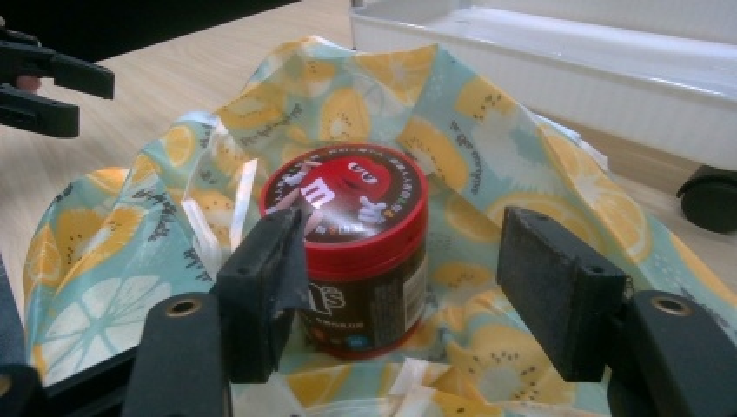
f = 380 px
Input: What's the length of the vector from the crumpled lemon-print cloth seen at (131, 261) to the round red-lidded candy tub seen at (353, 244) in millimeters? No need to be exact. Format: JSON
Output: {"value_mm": 84}
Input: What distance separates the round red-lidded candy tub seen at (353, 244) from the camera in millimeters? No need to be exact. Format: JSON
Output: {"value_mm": 124}
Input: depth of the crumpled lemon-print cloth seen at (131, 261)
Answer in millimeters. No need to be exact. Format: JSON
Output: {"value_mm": 138}
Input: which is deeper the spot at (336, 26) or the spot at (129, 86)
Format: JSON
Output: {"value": "spot at (336, 26)"}
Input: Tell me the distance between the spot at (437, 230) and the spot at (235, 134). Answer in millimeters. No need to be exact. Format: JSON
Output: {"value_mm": 138}
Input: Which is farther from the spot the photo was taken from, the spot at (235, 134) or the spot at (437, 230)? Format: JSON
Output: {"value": "spot at (235, 134)"}
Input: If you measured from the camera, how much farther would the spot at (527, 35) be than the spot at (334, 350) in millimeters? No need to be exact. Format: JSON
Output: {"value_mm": 207}
